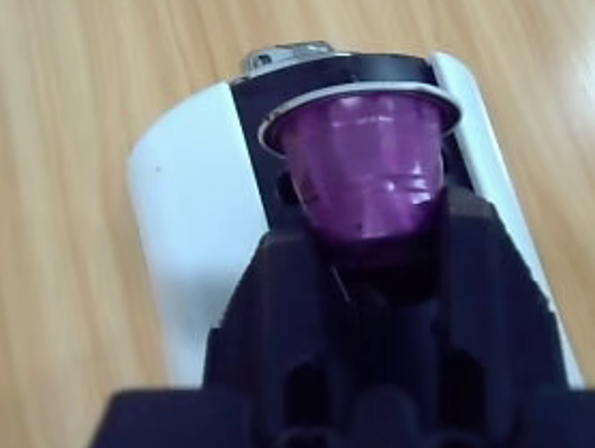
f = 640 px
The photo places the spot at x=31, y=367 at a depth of 12.9 inches.
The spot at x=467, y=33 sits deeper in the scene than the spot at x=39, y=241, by 2.7 inches.
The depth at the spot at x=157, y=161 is 6.0 inches.
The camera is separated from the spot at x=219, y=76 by 15.1 inches.
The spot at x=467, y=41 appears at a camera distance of 16.2 inches.
